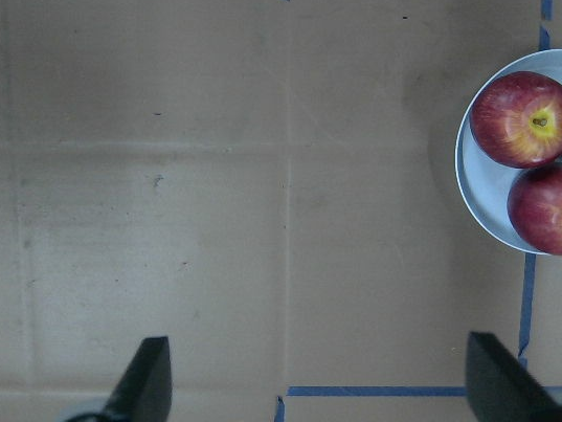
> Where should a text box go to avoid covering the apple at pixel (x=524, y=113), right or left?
Left
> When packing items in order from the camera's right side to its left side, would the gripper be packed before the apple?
No
